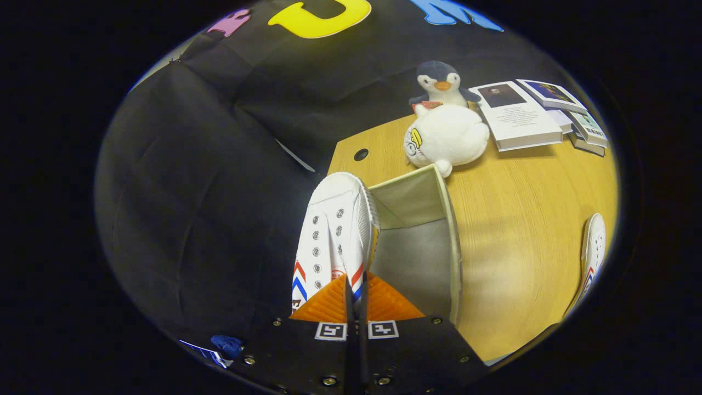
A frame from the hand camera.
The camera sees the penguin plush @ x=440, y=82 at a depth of 272 millimeters.
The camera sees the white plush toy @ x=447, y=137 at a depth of 290 millimeters.
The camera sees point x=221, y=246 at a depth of 593 millimeters.
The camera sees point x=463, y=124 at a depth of 272 millimeters.
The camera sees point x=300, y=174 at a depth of 937 millimeters.
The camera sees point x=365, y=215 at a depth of 147 millimeters.
